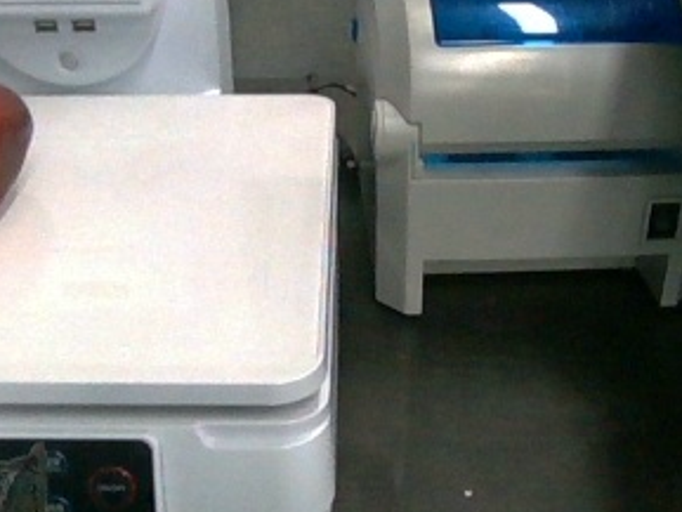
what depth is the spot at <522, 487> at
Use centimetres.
Roughly 41.2 centimetres.
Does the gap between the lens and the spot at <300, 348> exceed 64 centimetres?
No.
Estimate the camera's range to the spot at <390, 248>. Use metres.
Roughly 0.511 metres.
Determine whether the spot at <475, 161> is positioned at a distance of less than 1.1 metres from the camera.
Yes.
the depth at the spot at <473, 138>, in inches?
Roughly 18.5 inches.
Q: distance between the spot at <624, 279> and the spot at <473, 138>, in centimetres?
Roughly 15.3 centimetres.
